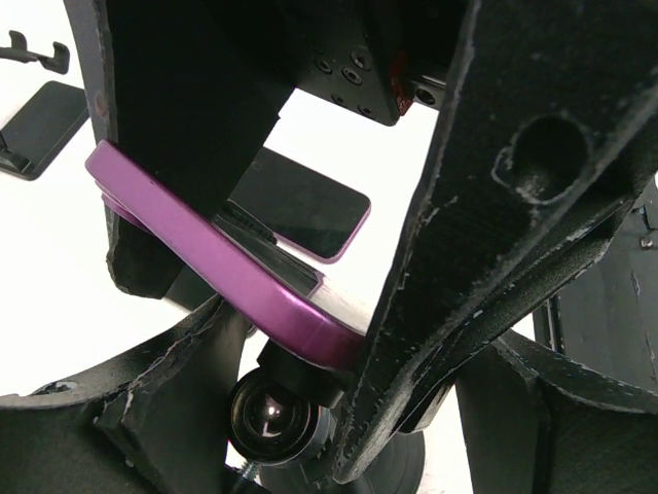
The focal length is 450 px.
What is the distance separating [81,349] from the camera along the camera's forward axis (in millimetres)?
358

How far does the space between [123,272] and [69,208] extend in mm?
350

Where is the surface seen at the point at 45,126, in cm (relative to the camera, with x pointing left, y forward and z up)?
(28.5, 46.3, 12.2)

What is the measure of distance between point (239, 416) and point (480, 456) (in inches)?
2.53

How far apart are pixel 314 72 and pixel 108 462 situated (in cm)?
10.8

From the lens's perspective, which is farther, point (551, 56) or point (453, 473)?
point (453, 473)

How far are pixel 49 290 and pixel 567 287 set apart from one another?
1.393 feet

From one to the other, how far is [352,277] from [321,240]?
0.134 feet

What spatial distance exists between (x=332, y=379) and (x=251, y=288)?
0.170 ft

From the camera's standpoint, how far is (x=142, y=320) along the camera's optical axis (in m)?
0.364

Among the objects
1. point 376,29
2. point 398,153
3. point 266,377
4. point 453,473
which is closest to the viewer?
point 376,29

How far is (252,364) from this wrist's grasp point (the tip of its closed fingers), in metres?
0.212

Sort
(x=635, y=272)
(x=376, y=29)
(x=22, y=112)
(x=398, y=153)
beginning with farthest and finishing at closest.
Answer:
(x=22, y=112)
(x=398, y=153)
(x=635, y=272)
(x=376, y=29)

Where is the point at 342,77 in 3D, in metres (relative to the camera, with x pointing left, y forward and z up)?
(-0.004, 0.122, 0.046)

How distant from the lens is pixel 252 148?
14.7 centimetres

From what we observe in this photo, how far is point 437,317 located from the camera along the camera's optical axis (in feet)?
0.211

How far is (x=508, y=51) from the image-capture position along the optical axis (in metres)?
0.043

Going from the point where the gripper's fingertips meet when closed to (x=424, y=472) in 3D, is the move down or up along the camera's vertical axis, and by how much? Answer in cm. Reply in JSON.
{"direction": "down", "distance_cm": 13.1}

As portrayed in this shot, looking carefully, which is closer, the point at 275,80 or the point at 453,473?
the point at 275,80

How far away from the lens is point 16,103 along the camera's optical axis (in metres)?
0.495

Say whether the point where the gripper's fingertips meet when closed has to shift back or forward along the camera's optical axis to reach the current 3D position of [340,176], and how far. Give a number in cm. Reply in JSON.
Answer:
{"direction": "forward", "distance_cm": 25.7}

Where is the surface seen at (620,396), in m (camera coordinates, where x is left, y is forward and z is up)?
(-0.044, 0.064, -0.023)

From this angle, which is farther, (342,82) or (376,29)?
(342,82)

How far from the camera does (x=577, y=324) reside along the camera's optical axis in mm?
326

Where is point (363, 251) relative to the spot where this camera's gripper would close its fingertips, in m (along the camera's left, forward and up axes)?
(-0.022, 0.221, 0.016)

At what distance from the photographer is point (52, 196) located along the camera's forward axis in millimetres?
432

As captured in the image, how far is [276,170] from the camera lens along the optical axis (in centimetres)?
40.9
